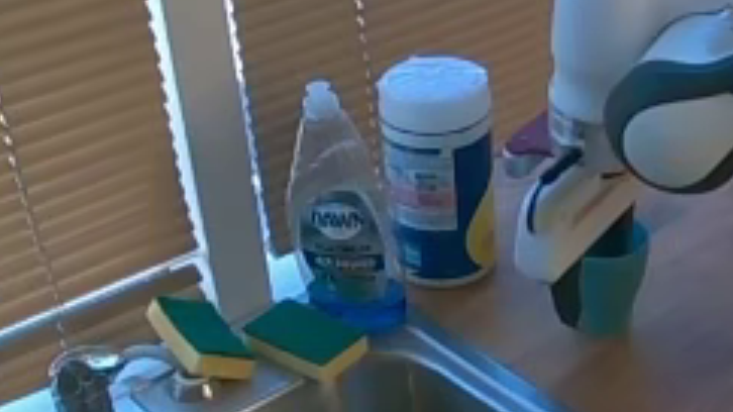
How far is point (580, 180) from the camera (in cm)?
96.0
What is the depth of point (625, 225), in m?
1.085
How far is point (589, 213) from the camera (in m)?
0.988
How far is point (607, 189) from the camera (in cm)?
100.8
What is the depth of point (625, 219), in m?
1.079
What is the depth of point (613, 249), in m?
1.108
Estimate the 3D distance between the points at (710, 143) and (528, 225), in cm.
19.9
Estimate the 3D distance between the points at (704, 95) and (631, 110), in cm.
5.2
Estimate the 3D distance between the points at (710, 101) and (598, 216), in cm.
23.2
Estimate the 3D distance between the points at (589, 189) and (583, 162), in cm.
2.3
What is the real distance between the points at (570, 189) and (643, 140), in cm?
14.2
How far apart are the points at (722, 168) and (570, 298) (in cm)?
26.7
